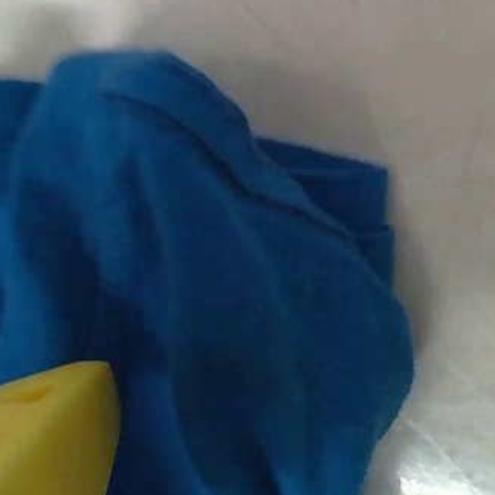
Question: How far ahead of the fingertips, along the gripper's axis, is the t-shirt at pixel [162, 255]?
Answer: 0.011m.

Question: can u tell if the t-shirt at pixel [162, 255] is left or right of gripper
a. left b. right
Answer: a

